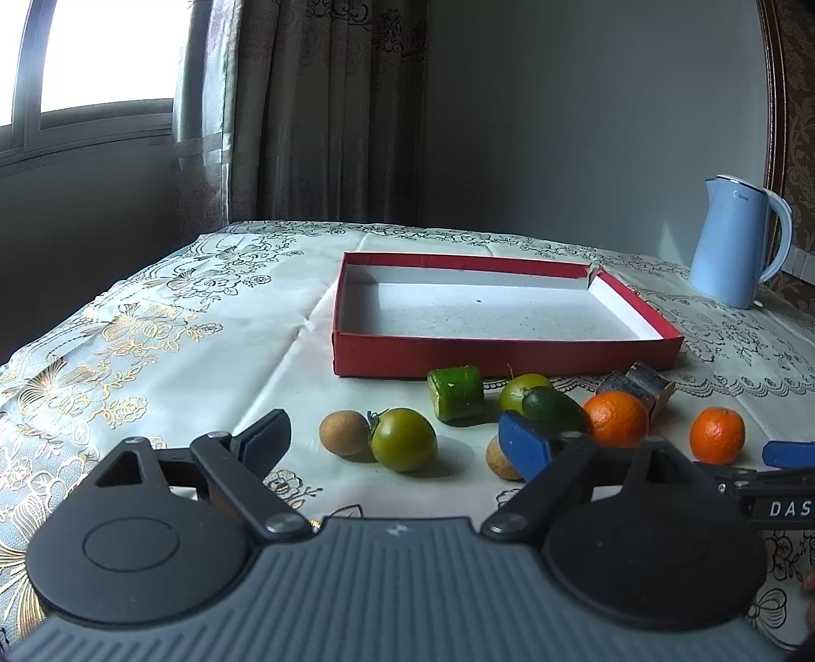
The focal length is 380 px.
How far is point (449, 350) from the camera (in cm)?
25.2
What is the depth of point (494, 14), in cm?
100.9
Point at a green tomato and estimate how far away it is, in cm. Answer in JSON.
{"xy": [403, 438], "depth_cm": 17.8}
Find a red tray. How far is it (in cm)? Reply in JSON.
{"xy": [505, 354], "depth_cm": 25.7}
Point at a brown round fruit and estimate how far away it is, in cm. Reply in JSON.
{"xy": [344, 433], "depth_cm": 18.7}
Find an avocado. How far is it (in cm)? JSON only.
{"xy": [553, 410], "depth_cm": 18.4}
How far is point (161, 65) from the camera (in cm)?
61.2
